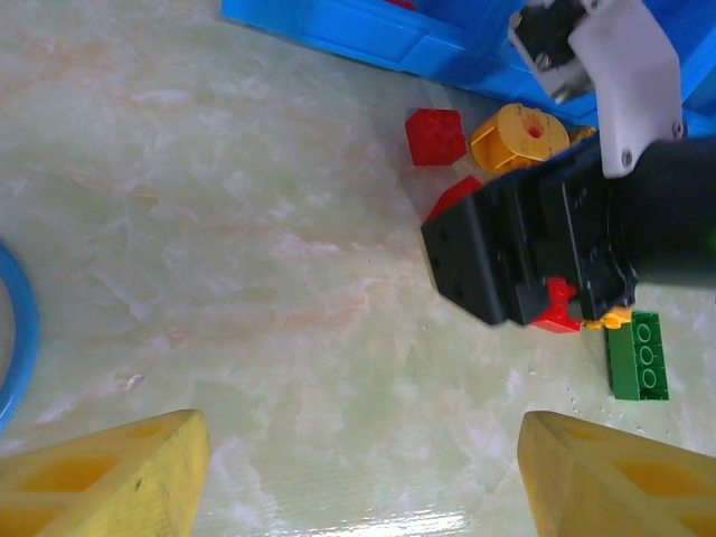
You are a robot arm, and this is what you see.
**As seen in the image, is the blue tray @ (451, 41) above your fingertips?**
yes

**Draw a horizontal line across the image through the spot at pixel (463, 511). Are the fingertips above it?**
yes

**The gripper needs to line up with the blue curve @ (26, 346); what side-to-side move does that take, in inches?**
left by 5.9 inches

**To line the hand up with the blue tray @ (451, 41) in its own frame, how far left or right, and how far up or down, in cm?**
right by 5.0 centimeters and up by 6.3 centimeters

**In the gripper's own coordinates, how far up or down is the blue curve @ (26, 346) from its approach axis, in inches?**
down by 2.1 inches

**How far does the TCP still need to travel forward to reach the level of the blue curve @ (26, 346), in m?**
0.081 meters

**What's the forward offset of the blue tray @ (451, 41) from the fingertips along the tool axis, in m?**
0.224 meters

